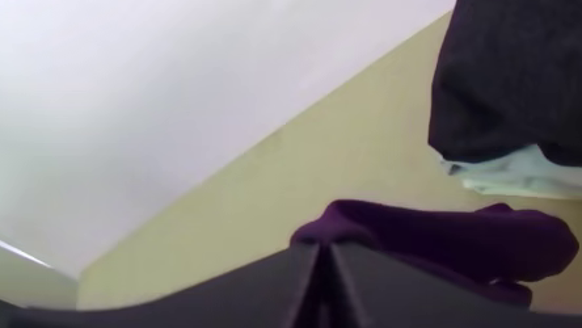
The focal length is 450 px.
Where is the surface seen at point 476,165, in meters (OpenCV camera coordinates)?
(0.135, 0.003, 0.310)

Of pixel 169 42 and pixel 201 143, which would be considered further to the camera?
pixel 201 143

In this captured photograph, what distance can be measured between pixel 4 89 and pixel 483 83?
2.401 feet

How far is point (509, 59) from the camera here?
0.251m

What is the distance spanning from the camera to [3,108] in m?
0.686

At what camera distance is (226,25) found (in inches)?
23.70

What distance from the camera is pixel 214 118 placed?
0.746m

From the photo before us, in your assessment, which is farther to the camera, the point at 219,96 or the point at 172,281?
the point at 219,96

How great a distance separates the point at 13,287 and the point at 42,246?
0.493m

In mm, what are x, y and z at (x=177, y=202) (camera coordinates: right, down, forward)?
(-180, 62, 700)

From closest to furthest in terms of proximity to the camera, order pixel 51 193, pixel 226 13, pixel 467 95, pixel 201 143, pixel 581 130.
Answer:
pixel 581 130 → pixel 467 95 → pixel 226 13 → pixel 201 143 → pixel 51 193

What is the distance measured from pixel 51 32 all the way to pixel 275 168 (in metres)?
0.390

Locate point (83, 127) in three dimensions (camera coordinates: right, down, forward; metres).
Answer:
(-0.370, -0.058, 0.739)

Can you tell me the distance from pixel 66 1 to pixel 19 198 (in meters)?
0.565

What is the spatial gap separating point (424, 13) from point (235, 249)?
0.415 metres

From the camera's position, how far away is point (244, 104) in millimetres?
723

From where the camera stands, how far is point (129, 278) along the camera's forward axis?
2.361 ft

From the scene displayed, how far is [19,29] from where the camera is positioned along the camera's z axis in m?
0.567

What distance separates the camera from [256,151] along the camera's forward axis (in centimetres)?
60.2

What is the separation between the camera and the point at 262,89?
27.66 inches

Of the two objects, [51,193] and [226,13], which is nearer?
[226,13]

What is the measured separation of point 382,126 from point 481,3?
196 mm

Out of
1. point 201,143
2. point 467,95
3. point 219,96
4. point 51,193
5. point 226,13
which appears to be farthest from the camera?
point 51,193
